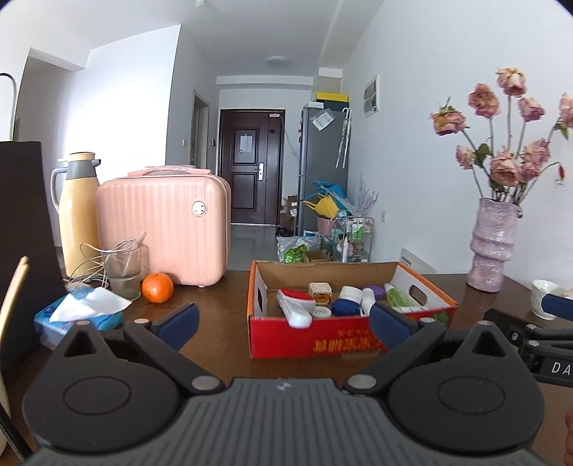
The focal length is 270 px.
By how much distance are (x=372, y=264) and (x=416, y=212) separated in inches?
41.54

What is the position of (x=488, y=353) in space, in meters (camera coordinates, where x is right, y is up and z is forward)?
(0.074, -0.042, 0.071)

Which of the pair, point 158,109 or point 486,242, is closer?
point 486,242

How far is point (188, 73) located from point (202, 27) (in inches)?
25.08

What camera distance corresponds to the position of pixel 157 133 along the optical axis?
2.420m

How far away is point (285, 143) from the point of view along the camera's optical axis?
455.4cm

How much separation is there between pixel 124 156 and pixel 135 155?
0.459ft

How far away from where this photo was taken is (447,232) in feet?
3.659

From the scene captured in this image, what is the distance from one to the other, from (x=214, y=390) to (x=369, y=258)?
7.365ft

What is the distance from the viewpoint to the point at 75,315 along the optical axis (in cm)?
27.1

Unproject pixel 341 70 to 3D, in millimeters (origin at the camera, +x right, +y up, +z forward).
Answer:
(801, 2403, 3208)

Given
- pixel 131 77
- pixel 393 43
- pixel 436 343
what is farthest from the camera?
pixel 131 77

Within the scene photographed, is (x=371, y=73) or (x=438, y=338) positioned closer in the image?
(x=438, y=338)

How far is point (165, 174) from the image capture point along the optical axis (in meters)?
0.565

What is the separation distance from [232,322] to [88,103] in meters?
3.400

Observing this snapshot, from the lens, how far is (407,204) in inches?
60.60

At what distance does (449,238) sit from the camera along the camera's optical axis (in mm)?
1094

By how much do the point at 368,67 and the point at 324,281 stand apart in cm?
241.6

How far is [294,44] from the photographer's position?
275.4 centimetres

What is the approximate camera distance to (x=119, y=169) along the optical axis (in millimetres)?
2486

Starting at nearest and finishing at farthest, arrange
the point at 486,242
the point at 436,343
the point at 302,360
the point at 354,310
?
the point at 436,343
the point at 302,360
the point at 354,310
the point at 486,242

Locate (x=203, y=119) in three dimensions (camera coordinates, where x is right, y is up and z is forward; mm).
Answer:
(-1276, 1860, 3755)

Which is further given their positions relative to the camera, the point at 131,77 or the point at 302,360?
the point at 131,77
